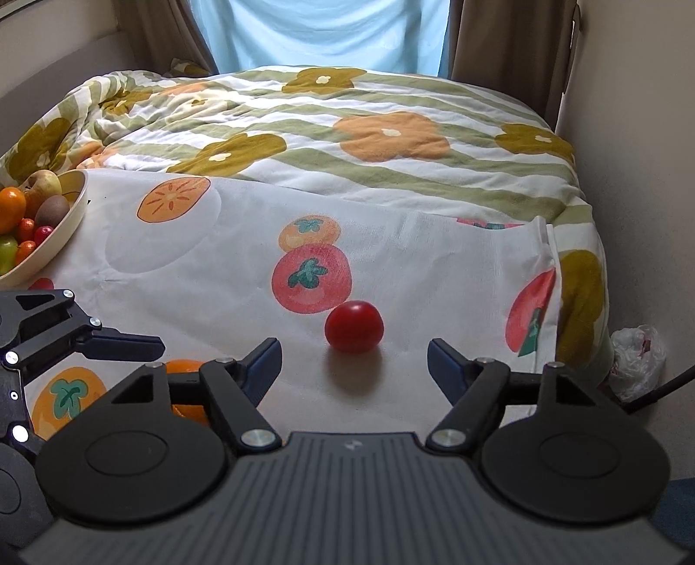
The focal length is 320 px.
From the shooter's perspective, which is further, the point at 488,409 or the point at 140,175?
the point at 140,175

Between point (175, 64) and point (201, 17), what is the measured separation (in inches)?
12.33

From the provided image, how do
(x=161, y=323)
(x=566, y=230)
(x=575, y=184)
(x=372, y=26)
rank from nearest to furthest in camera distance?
(x=161, y=323) < (x=566, y=230) < (x=575, y=184) < (x=372, y=26)

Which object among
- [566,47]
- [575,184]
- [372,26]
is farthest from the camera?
[372,26]

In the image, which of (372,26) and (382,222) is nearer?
(382,222)

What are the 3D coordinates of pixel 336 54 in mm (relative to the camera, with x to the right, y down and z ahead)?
(-68, -986, 1276)

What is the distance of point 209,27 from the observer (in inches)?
48.42

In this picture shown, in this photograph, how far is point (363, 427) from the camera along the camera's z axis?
0.524ft

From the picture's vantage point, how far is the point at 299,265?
23.6cm

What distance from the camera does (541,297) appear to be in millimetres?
183

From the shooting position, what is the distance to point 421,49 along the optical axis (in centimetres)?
118.5

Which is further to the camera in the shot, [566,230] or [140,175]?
[566,230]

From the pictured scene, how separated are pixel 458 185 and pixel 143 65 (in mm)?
1823

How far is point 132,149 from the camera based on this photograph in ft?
2.64

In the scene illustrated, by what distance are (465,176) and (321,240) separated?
1.572ft

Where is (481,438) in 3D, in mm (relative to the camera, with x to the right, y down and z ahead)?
(28, 37, 59)

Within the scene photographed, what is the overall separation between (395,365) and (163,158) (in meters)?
0.84

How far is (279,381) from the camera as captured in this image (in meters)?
0.18

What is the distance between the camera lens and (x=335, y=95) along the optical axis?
90.1cm

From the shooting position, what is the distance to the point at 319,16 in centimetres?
114.7

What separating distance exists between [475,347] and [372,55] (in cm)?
146.9

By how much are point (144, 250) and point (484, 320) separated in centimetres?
28.2

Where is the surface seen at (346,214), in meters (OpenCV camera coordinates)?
(-0.004, -0.045, 0.271)
